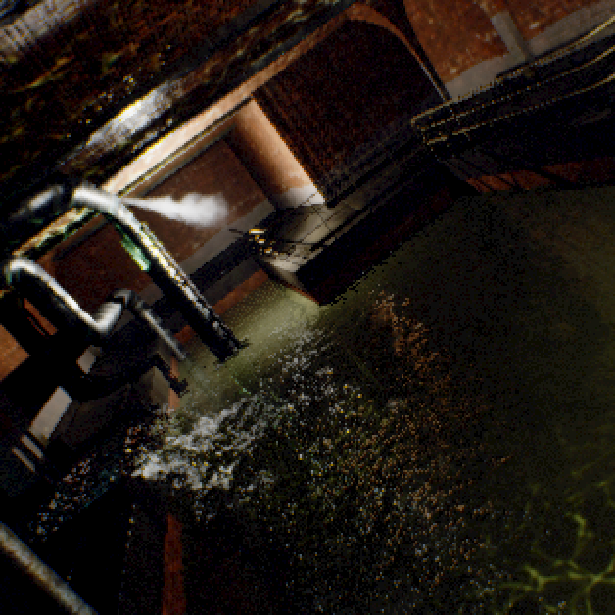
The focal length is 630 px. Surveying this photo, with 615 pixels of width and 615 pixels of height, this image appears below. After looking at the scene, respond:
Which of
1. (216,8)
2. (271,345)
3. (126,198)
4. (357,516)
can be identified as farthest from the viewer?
(271,345)

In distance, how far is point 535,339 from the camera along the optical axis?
16004 millimetres

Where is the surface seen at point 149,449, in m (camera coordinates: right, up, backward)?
(-3.11, -2.85, -12.56)

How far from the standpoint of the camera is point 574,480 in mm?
11445

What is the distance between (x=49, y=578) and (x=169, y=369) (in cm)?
1842

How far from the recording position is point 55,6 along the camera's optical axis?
5.39 metres

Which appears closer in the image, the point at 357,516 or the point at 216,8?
the point at 216,8

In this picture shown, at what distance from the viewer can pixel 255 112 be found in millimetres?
19162

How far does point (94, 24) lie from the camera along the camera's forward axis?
640 centimetres

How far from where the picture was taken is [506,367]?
634 inches

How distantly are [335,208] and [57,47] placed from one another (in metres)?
12.9

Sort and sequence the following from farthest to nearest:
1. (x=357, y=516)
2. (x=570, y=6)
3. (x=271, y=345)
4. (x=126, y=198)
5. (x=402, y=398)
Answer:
(x=271, y=345) → (x=126, y=198) → (x=402, y=398) → (x=357, y=516) → (x=570, y=6)

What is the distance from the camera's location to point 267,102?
18347 millimetres

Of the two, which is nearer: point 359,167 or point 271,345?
point 359,167

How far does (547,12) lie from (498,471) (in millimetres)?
9879

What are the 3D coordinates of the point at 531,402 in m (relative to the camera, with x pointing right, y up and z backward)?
(5.26, -2.23, -14.33)

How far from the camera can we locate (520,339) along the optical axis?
1662cm

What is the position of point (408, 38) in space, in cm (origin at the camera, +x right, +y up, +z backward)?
(303, 791, -1861)

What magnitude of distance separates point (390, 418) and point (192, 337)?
1189 centimetres

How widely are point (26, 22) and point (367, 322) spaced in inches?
515

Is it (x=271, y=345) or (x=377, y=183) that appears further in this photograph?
(x=271, y=345)

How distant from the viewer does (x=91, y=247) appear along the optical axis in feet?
90.0

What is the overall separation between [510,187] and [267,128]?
791cm
